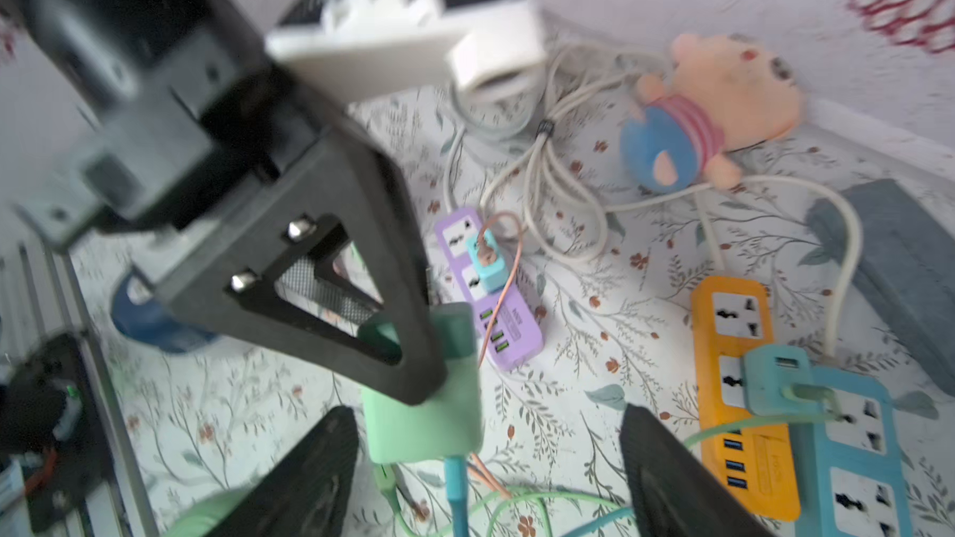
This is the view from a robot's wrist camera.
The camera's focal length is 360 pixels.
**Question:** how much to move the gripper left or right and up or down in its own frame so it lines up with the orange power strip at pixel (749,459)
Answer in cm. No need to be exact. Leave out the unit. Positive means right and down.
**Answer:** [19, 17]

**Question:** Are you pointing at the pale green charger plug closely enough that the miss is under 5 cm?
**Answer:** yes

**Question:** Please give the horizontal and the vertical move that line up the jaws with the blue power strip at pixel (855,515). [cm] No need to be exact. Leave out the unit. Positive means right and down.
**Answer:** [24, 18]

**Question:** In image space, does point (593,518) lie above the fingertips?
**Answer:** no

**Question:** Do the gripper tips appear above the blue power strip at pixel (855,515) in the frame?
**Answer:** yes

